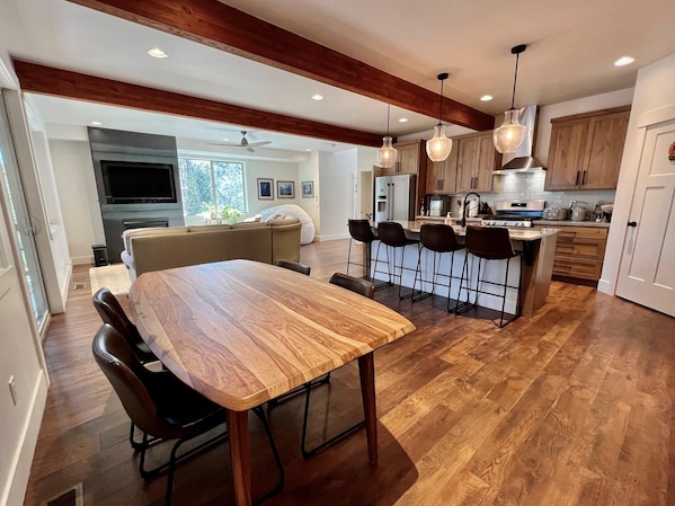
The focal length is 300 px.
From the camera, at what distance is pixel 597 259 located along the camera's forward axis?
4070 mm

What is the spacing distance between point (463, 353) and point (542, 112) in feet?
14.5

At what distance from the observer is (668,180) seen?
317cm

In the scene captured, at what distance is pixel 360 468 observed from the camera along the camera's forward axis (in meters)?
1.42

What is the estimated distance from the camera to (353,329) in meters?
1.14

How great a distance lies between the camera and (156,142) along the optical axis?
637cm

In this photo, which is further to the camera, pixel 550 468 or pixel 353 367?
pixel 353 367

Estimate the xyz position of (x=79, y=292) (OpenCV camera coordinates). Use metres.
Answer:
(-3.55, 0.55, 4.07)

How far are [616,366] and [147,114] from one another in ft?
21.3

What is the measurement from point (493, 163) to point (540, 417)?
4528mm

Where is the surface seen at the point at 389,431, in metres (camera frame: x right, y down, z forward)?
(0.28, 0.98, 1.65)

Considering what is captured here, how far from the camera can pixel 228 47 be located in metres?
2.29

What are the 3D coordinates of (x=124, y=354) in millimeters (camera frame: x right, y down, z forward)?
(-833, 397, 1155)

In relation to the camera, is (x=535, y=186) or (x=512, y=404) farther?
(x=535, y=186)

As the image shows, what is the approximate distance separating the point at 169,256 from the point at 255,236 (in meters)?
1.15

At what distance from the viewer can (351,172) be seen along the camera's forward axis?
28.5 ft

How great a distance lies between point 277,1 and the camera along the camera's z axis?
7.12 feet

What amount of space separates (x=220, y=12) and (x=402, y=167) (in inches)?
188

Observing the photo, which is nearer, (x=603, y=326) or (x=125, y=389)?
(x=125, y=389)

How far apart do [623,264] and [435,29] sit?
3.46 meters

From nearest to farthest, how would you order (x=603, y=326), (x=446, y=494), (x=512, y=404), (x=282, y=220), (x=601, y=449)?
(x=446, y=494), (x=601, y=449), (x=512, y=404), (x=603, y=326), (x=282, y=220)

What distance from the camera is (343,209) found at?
895 cm

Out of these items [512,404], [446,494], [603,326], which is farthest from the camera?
[603,326]
